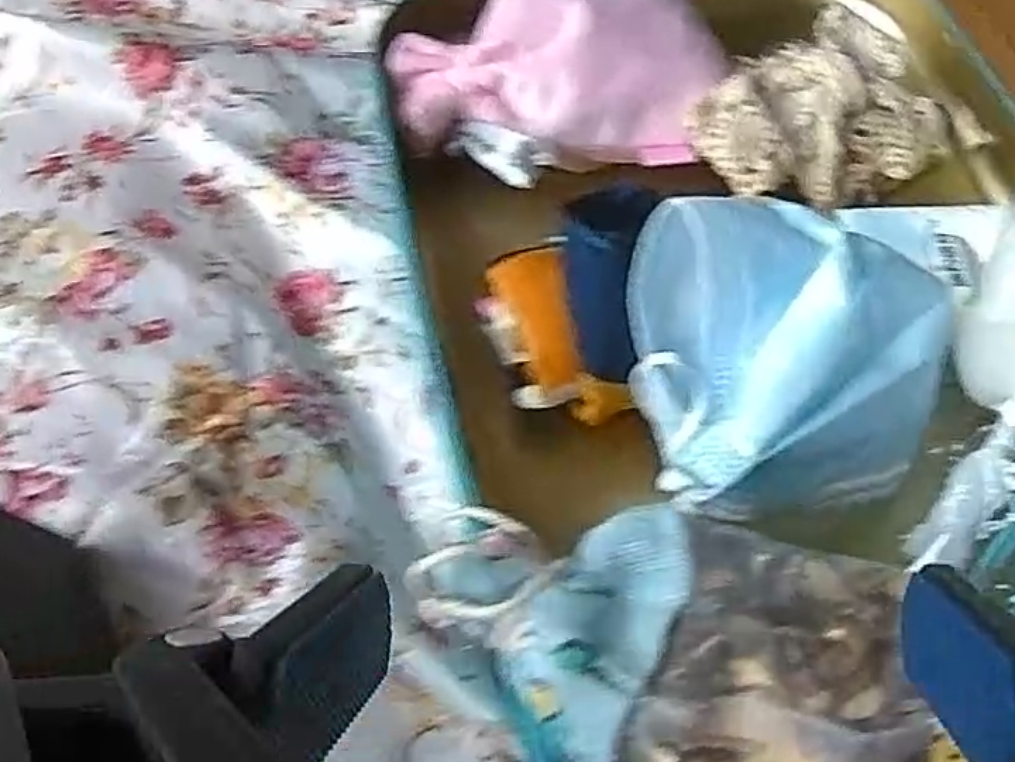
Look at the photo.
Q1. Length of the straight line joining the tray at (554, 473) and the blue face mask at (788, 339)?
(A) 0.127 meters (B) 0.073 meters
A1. B

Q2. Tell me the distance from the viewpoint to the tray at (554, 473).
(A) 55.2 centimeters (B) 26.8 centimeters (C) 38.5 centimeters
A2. B

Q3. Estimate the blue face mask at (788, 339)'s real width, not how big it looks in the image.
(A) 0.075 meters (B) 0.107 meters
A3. A

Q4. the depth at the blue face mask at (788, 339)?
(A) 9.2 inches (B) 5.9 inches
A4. A

